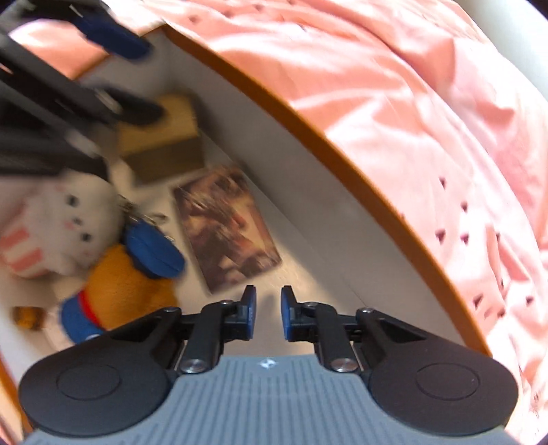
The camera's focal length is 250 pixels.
Of the two, the orange-and-blue plush located at (127, 284) and the gold box located at (161, 144), which is closest to the camera? Use a full sentence. Answer: Between the orange-and-blue plush located at (127, 284) and the gold box located at (161, 144), the one more in the foreground is the orange-and-blue plush.
Estimate how far from the lens the point at (354, 228) is. Use a full sentence. Answer: The point at (354, 228) lies at roughly 5.3in from the camera.
Looking at this photo, what's the depth of the white plush located at (65, 223)? Use a full sentence. Answer: The range from the camera to the white plush located at (65, 223) is 5.0in.
Roughly how far is the gold box located at (161, 144) from the orange-and-blue plush located at (127, 284) in the actual scene? Use a full sentence. Answer: The estimated distance from the orange-and-blue plush located at (127, 284) to the gold box located at (161, 144) is 3.8in.
